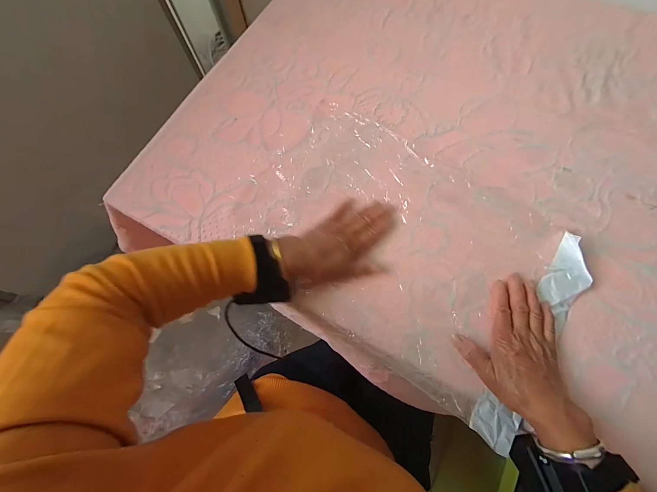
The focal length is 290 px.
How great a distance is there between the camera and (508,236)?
413mm

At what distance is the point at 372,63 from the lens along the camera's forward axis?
0.54 metres

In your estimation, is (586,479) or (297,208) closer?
(586,479)

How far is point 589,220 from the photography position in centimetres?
41.6

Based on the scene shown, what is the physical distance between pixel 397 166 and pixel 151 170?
396 millimetres

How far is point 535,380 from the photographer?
0.32m

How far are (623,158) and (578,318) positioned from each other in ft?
0.89

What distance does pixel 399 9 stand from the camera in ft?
1.91

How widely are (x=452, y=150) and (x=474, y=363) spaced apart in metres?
0.32

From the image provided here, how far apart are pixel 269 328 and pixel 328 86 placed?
2.394 feet

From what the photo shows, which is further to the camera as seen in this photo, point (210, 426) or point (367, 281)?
point (367, 281)

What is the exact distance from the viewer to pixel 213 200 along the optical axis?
1.483ft

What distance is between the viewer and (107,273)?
26.4 centimetres

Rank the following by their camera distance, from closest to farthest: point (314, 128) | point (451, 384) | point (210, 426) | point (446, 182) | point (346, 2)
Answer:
point (210, 426)
point (451, 384)
point (446, 182)
point (314, 128)
point (346, 2)

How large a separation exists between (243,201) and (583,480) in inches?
19.66

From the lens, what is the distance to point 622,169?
43.9 cm

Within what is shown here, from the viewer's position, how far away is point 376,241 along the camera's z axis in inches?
16.30

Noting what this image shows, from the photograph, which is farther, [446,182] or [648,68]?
[648,68]

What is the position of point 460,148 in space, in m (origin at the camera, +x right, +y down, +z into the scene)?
(0.213, -0.158, 0.470)

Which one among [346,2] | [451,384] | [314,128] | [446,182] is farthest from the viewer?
[346,2]

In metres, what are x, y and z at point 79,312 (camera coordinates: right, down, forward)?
(-0.205, 0.054, 0.239)

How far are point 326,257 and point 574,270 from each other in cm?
32.7

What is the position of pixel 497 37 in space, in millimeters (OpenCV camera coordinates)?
(317, -391, 544)
